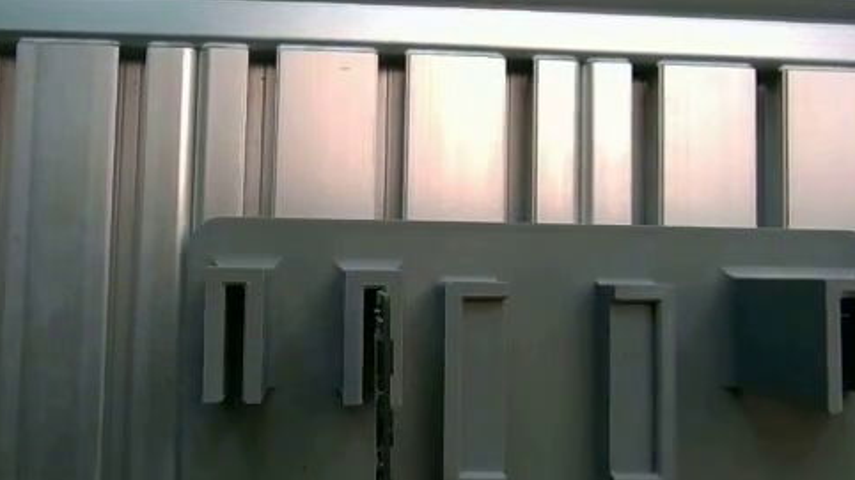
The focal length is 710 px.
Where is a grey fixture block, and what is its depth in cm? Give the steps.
Pixel: (815, 330)
Edges: (813, 270), (813, 408)
Span in the image = 408 - 270 = 138 px
True span ~ 3.5 cm
Depth = focal length * true span / span in the image = 710 * 3.5 / 138 = 18.0 cm
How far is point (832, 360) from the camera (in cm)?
16.9
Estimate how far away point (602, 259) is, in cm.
20.6
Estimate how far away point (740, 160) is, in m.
0.214
